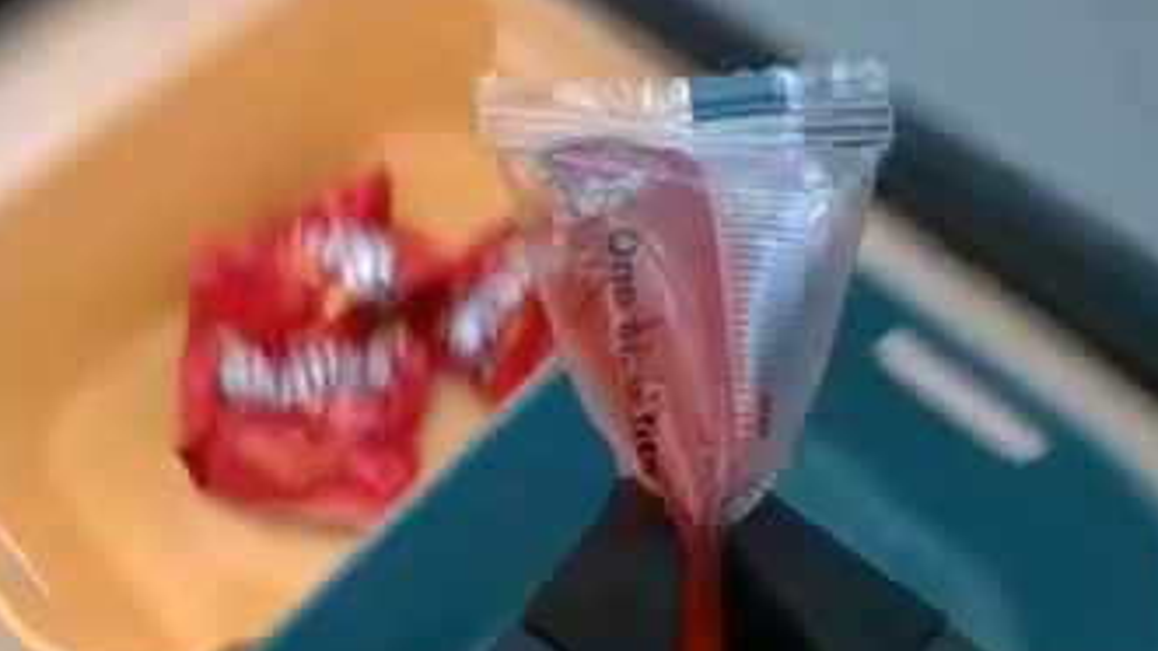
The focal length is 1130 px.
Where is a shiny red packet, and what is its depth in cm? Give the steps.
Location: (295, 407)
Edges: (178, 414), (419, 427)
Span in the image = sqrt((419 - 178)**2 + (427 - 414)**2) = 241 px
Physical span ~ 7.4 cm
Depth = focal length * physical span / span in the image = 1130 * 7.4 / 241 = 34.7 cm
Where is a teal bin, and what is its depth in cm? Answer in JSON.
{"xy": [1026, 540], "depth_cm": 28.9}
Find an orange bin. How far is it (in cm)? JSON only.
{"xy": [134, 575], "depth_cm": 33.2}
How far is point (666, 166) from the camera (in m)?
0.108
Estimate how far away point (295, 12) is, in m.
0.343
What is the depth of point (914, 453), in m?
0.307
